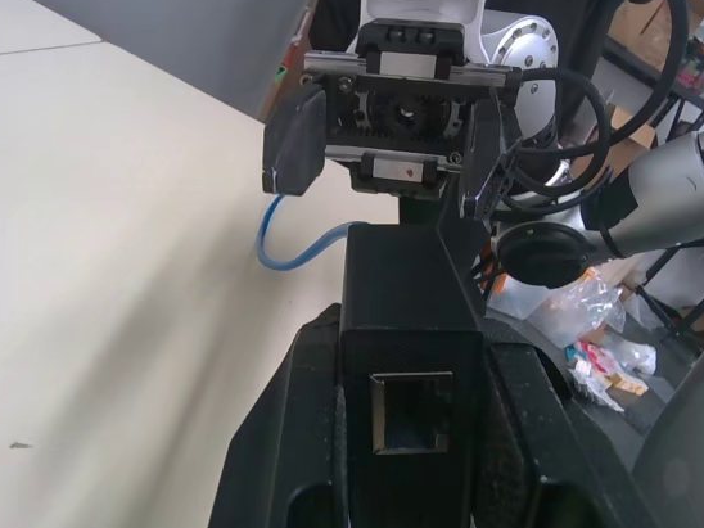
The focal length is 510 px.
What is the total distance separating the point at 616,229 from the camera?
36.6 centimetres

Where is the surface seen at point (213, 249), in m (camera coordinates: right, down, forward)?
(-0.093, -0.009, 0.343)

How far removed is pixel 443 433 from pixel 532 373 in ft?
0.050

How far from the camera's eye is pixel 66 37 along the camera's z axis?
0.540m

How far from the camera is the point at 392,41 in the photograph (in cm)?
19.1

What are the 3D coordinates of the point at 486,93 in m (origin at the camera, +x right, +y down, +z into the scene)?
(0.051, -0.065, 0.194)

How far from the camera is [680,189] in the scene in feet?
1.089

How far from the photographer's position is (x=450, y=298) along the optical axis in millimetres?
81

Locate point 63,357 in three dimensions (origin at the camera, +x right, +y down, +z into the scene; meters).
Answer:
(-0.126, 0.041, 0.220)

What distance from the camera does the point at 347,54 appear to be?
0.660ft

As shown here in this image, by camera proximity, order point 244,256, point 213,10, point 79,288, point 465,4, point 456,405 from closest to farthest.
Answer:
1. point 456,405
2. point 465,4
3. point 79,288
4. point 244,256
5. point 213,10

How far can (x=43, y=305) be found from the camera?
0.238m

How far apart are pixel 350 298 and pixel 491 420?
2.8 cm

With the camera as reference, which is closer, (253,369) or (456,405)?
(456,405)

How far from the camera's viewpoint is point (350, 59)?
19.8 cm

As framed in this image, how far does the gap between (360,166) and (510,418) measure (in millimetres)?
160

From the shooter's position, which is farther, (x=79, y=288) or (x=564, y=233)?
(x=564, y=233)

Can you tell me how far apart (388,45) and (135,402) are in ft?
0.596

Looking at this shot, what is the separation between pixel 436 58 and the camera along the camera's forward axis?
0.192m

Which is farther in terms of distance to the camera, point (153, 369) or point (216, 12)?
point (216, 12)

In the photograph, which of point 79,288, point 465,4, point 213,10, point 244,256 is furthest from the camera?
point 213,10

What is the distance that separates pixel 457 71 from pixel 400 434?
0.160 metres
